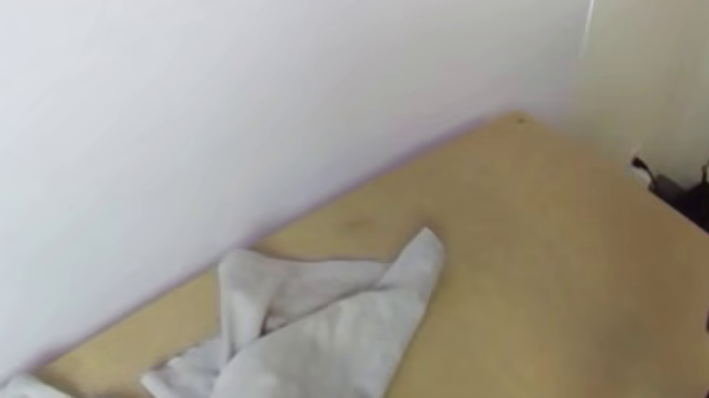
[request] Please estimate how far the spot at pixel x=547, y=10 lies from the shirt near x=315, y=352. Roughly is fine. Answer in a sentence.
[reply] That's roughly 24in.
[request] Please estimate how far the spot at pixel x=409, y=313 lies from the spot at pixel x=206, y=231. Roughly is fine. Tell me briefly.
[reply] Around 8in.
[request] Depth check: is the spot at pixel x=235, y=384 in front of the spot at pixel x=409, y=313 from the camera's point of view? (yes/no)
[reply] yes
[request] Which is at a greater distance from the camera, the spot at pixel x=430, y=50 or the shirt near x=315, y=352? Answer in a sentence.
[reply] That would be the spot at pixel x=430, y=50.
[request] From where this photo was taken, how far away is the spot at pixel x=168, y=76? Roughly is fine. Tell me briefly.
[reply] 16in from the camera.
